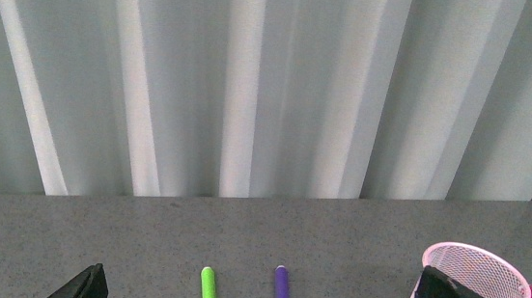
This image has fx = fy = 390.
> Lateral shift needed to align the end effector with the purple pen located at (282,290)?
6.3 cm to the right
> For the gripper to line up with the purple pen located at (282,290), what vertical move in the gripper frame is needed?
25.7 cm down
> Depth of the purple pen located at (282,290) from the viewer?
46.4 cm
